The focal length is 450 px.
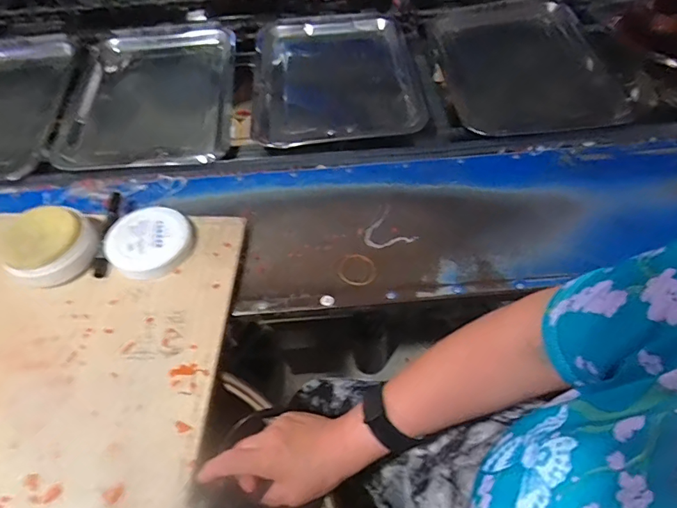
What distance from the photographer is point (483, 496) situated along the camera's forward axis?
0.286 metres

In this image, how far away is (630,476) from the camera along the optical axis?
210mm

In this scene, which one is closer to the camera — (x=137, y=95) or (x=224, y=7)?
(x=224, y=7)

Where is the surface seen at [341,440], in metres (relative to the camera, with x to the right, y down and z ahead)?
(0.003, 0.169, 0.410)

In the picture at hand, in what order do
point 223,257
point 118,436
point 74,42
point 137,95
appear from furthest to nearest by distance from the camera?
point 137,95 → point 74,42 → point 223,257 → point 118,436

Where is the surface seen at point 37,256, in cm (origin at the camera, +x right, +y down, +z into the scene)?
(-36.9, 0.4, 55.5)

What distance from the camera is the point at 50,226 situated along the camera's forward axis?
569 mm

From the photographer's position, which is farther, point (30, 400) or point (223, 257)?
point (223, 257)

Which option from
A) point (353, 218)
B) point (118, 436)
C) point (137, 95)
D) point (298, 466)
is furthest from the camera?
point (137, 95)

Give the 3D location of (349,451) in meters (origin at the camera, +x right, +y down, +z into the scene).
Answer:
(0.010, 0.177, 0.405)

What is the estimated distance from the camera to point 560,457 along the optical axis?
245 mm

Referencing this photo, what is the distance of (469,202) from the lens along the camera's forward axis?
0.656 metres

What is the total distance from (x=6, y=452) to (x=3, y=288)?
0.647 feet

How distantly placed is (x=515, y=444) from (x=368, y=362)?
87.5 centimetres

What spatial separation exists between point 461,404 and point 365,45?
2.300 feet

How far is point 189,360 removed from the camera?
1.640 ft

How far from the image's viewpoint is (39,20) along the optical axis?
39.37 inches

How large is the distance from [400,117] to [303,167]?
17.0cm

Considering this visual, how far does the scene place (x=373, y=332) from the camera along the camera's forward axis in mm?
1021

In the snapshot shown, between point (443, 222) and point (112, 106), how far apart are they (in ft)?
3.756

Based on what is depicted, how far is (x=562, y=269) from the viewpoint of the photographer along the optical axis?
0.573m

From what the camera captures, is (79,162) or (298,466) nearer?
(298,466)

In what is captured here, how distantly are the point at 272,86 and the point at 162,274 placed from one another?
16.42 inches
